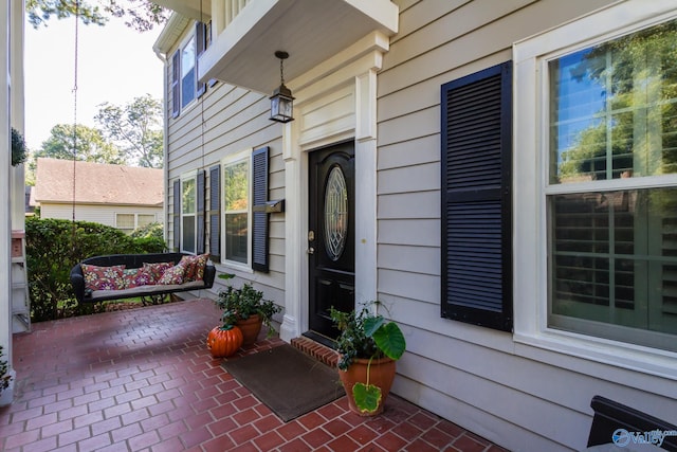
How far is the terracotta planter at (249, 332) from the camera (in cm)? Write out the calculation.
Edge pixels: (250, 315), (250, 346)
Physical size ≈ 31.4 cm
Size in the image = 346 − 315 = 31 px
Focal length ≈ 320 px
Distance = focal length × physical size ÷ size in the image = 320 × 31.4 ÷ 31 = 324.1 cm
